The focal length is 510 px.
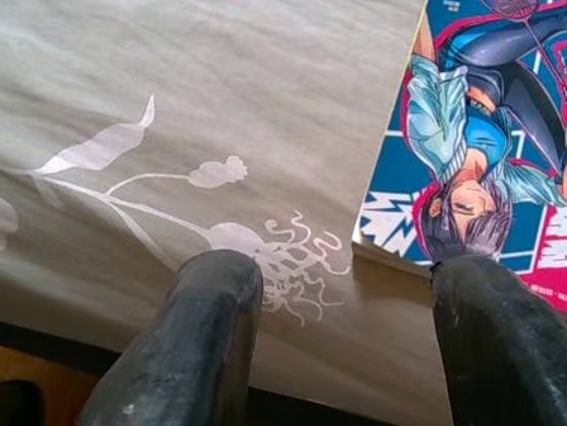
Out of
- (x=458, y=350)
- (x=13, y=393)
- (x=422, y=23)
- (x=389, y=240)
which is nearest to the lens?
(x=458, y=350)

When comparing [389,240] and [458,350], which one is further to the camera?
[389,240]

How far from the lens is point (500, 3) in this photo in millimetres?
308

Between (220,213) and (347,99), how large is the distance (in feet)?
0.320

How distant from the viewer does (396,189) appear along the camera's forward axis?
0.263 metres

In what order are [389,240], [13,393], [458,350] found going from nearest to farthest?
[458,350] < [389,240] < [13,393]

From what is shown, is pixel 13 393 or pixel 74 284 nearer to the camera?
pixel 74 284

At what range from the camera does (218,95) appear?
0.956 ft

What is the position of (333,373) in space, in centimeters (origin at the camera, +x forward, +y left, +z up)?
(27.2, -2.7, -8.8)

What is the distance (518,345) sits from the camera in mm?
63

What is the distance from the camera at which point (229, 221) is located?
27.0cm

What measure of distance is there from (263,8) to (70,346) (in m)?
0.247

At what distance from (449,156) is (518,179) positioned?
40 mm

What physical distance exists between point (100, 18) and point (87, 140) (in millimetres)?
77

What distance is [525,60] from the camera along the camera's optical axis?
29.4 cm

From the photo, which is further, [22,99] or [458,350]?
[22,99]

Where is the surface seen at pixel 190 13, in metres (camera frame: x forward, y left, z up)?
(0.309, 0.055, 0.118)

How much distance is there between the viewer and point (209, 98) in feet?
0.954

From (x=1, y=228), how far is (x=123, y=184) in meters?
0.070

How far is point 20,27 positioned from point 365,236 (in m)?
0.230

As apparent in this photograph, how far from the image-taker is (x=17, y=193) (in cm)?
27.8

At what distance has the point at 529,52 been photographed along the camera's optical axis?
295 millimetres

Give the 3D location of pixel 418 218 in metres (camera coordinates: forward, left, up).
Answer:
(0.259, -0.070, -0.003)
